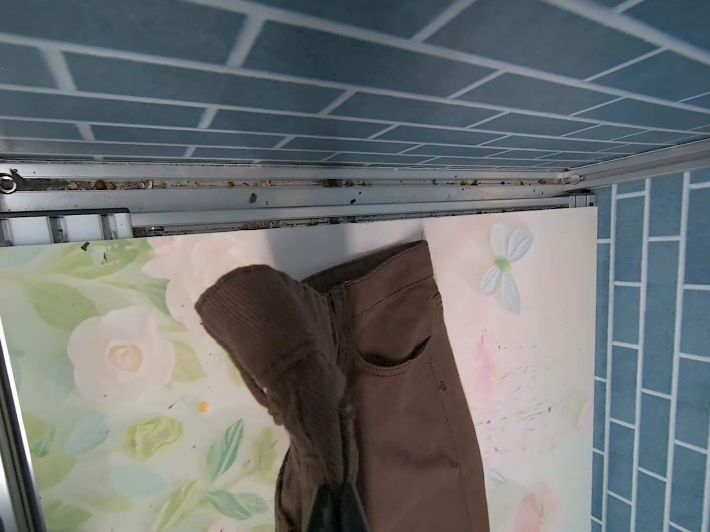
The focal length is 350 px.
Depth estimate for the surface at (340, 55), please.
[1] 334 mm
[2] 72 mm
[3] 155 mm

[3] 155 mm

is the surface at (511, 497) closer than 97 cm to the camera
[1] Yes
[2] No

[1] Yes

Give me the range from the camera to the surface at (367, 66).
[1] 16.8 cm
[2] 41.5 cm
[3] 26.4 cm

[1] 16.8 cm

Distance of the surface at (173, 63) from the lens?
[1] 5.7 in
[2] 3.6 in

[1] 5.7 in

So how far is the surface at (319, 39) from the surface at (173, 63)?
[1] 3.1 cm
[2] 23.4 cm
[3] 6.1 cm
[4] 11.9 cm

[3] 6.1 cm

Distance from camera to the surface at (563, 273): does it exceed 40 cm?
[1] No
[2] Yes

[2] Yes

